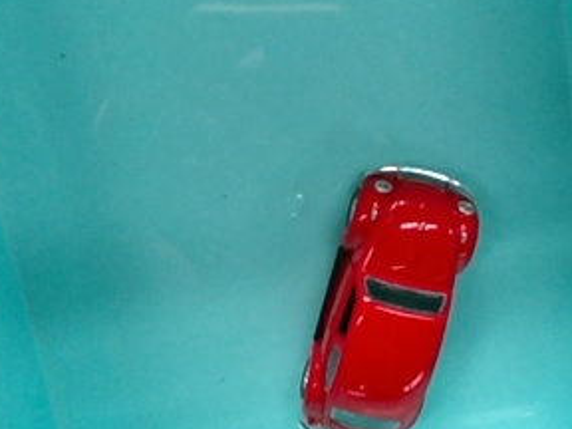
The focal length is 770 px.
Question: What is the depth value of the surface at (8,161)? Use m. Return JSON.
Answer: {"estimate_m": 0.287}

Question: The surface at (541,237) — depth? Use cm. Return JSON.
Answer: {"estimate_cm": 29.5}

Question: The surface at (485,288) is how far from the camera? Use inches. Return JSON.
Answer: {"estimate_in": 11.9}

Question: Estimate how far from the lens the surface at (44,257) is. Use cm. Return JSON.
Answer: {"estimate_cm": 29.6}

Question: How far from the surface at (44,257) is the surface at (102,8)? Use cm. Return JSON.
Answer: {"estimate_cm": 9.5}

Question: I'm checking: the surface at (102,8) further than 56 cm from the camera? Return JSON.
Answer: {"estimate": false}

